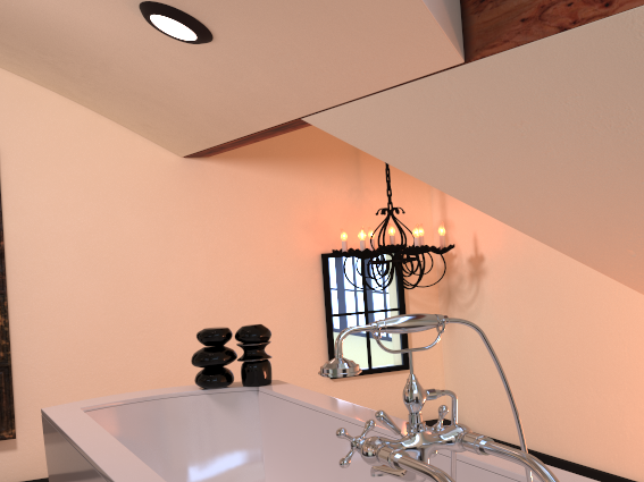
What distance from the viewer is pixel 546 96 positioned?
90.2 inches

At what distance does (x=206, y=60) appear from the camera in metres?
3.27

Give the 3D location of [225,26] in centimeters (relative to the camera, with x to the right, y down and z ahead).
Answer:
(-28, -62, 290)

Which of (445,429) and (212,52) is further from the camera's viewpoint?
(212,52)

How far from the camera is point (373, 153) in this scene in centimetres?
320

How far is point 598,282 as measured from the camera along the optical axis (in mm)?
4128

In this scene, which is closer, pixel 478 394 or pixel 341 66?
pixel 341 66

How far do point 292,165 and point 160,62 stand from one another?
1.61 metres

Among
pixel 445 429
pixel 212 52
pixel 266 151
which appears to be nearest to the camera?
pixel 445 429

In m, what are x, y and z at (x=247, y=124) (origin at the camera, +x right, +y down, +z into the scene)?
(-0.28, -0.44, 3.78)

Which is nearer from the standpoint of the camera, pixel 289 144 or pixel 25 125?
pixel 25 125

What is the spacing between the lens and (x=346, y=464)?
1734 millimetres

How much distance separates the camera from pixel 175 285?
189 inches

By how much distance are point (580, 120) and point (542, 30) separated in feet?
0.78

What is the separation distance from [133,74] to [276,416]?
1416mm

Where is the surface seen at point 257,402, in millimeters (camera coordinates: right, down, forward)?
(-218, 542, 3415)

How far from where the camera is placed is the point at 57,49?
3.85m

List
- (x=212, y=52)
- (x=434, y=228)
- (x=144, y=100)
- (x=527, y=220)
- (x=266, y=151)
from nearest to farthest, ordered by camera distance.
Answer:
(x=527, y=220), (x=212, y=52), (x=144, y=100), (x=266, y=151), (x=434, y=228)

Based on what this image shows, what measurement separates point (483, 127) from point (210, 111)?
1.51 m

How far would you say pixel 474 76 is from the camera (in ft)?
8.04

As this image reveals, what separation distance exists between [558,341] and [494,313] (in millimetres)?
501

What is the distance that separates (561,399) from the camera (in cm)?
443

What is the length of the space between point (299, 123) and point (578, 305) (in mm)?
1528
